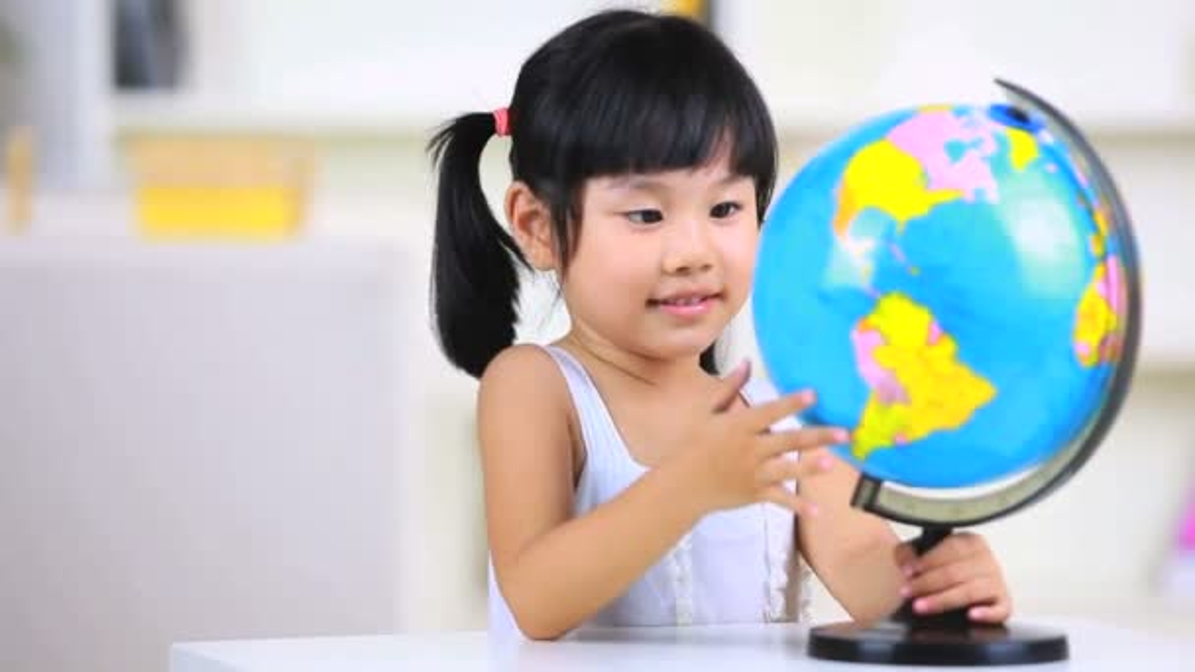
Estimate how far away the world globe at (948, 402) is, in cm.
243.6
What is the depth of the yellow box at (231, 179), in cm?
480.5
